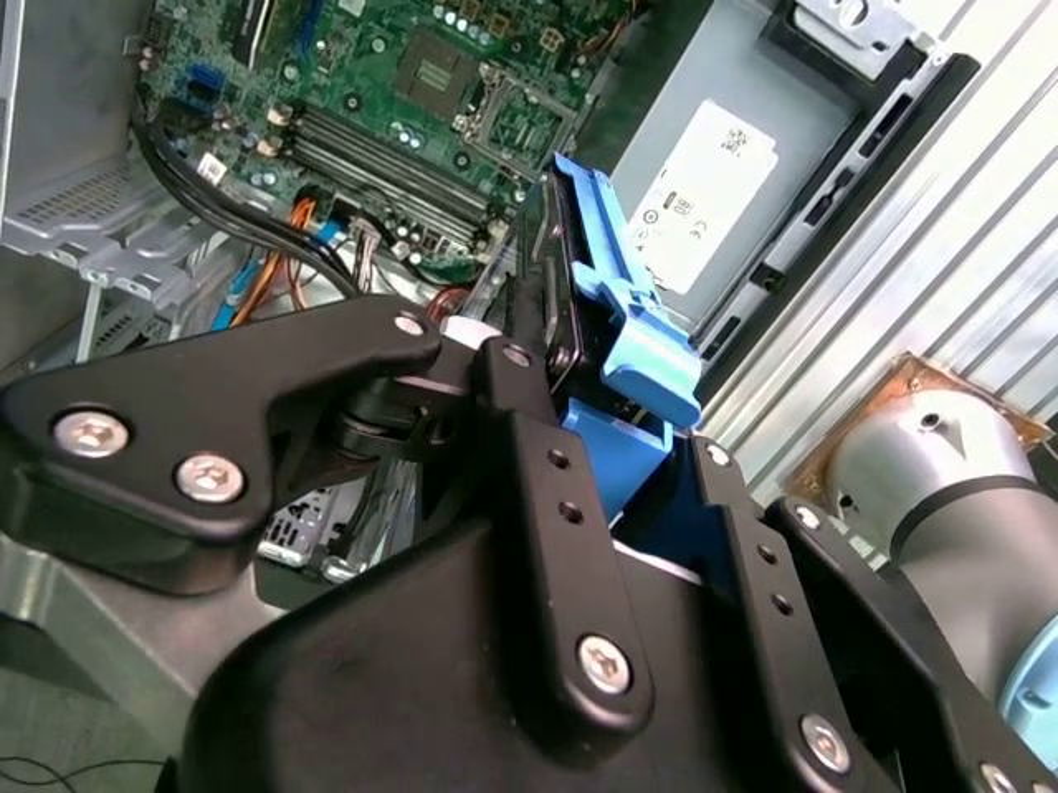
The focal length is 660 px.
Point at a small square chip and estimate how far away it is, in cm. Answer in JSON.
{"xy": [435, 73], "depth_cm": 39.1}
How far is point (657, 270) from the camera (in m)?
0.310
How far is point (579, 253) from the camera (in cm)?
16.9
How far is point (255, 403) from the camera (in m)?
0.078
